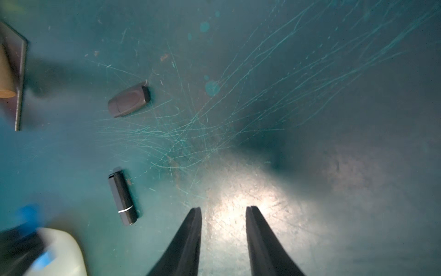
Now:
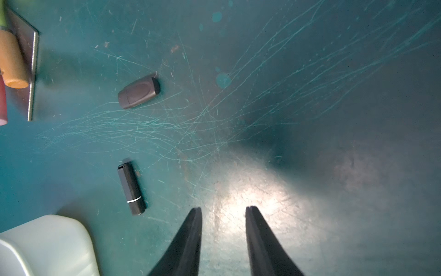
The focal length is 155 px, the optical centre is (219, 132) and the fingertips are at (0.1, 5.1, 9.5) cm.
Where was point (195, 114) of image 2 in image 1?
[185, 122]
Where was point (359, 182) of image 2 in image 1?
[344, 186]
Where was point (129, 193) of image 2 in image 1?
[120, 203]
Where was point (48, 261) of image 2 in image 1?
[37, 273]
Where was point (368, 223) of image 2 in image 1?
[355, 226]
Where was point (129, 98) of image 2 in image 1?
[119, 107]
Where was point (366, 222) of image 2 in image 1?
[353, 224]
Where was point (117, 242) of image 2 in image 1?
[108, 253]
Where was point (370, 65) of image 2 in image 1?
[350, 73]
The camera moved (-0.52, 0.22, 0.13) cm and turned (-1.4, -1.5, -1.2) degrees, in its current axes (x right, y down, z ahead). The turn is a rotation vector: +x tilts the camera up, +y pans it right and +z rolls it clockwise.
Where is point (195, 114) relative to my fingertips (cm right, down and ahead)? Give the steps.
Match in image 1: (185, 122)
Lens distortion: small
With the camera's turn undone = (185, 122) rotated by (1.4, 1.5, 1.2) degrees = (189, 118)
Shift in x = 189 - 195 = -6 px, too small to triangulate
Depth: about 14.3 cm
Right of the camera: about -2.3 cm
Down from the camera: about -1.5 cm
From the fingertips = (right, down, depth) - fingertips = (-2.3, -1.5, 14.3) - (0.1, 5.1, 9.5) = (-2.4, -6.6, 4.8) cm
Between the fingers? no
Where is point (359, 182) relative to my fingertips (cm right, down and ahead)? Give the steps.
Match in image 1: (344, 186)
Lens distortion: small
With the camera's turn undone = (344, 186) rotated by (1.4, 1.5, 1.2) degrees = (349, 186)
Shift in x = 349 - 359 = -10 px
Pixels from centre = 349 - 219 = 130 px
Depth = (focal length * move right - pixels from centre * move ahead) / shift = (155 * (-0.52) - 130 * 0.13) / (-10) = (-80.6 - 16.9) / (-10) = -97.5 / (-10) = 9.8 cm
Right of the camera = (x - centre x) * depth / focal length = (359 - 219) * 9.8 / 155 = 8.9 cm
Down from the camera = (y - centre y) * depth / focal length = (182 - 132) * 9.8 / 155 = 3.2 cm
From the fingertips = (right, down, depth) - fingertips = (8.9, 3.2, 9.8) - (0.1, 5.1, 9.5) = (8.8, -1.9, 0.3) cm
Between the fingers? no
